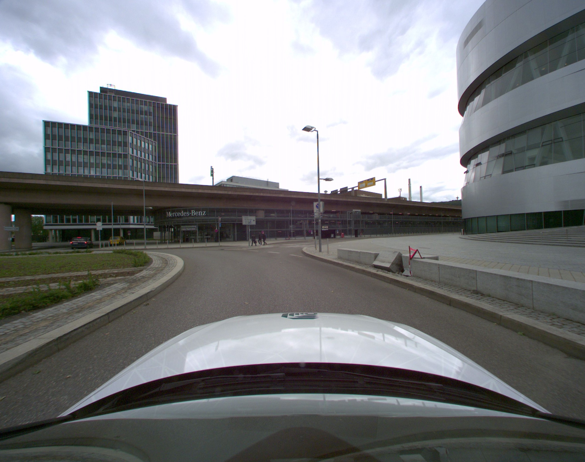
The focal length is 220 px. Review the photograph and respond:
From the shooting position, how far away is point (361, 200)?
64.5 meters

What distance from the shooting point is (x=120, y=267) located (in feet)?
28.6

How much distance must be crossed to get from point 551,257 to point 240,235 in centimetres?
4750

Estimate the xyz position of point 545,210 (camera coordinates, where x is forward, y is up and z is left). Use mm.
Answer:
(36775, 3208, -41801)

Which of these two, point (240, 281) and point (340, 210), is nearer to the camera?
point (240, 281)

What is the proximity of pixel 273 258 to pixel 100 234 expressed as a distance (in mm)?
31642

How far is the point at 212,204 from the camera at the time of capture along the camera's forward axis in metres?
49.4

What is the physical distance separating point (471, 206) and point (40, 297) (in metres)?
64.5

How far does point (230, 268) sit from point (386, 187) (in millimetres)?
69919

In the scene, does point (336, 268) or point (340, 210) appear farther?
point (340, 210)

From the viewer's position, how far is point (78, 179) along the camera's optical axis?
36582 mm

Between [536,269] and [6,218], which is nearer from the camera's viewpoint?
[536,269]

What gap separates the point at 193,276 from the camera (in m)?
7.80

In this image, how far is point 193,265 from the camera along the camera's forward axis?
10.5 m

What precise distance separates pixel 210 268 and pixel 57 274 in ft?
15.5

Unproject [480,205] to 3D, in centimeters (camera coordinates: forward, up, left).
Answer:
(4721, 508, -3963)

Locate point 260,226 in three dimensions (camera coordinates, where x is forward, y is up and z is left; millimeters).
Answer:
(48653, 627, 7971)

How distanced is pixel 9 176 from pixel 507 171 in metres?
84.0

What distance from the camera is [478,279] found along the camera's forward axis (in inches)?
186

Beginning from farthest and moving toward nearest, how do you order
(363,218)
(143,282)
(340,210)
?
(363,218)
(340,210)
(143,282)

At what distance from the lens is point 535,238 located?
21.9m

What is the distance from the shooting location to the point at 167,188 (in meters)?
42.2

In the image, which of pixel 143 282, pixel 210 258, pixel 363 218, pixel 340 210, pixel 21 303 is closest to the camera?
pixel 21 303
